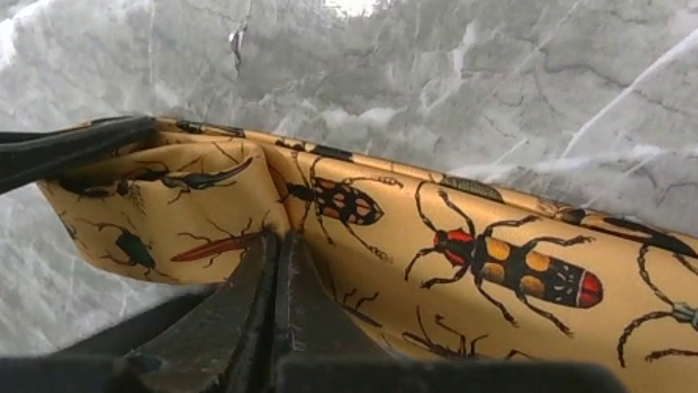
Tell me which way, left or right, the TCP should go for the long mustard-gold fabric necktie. Right.
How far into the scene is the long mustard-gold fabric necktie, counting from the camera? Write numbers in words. Eleven centimetres.
